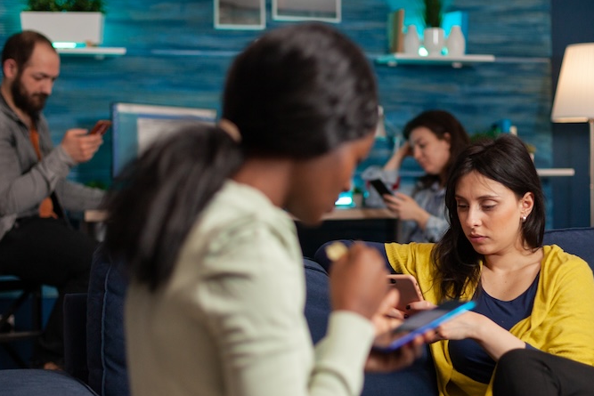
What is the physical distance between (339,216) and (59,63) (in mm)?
1340

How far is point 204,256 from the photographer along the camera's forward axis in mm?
1020

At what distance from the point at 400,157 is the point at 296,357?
12.0ft

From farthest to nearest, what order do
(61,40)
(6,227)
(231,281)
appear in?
(61,40) → (6,227) → (231,281)

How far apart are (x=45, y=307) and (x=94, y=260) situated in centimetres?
266

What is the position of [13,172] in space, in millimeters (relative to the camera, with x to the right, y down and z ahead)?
(-1060, -96, 3739)

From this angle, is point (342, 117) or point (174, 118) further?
point (174, 118)

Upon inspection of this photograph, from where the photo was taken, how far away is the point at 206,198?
1.07m

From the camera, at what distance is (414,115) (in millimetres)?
4950

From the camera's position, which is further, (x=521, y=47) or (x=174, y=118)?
(x=521, y=47)

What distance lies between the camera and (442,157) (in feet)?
13.8

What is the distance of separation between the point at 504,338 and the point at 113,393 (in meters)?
0.82

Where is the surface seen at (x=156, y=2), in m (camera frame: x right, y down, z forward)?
(-0.66, -0.92, 4.71)

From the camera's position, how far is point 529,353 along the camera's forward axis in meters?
1.96

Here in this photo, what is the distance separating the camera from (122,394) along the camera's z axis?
79.3 inches

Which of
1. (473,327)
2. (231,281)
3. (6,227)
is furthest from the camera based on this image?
(6,227)

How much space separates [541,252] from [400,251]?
0.34m

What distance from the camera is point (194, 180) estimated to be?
107cm

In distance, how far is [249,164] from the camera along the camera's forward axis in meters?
1.13

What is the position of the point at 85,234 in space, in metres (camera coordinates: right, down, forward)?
(-0.80, 0.14, 3.77)

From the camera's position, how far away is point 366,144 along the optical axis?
3.82ft

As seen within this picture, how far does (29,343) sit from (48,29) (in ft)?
4.75

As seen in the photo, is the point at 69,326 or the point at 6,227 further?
the point at 6,227
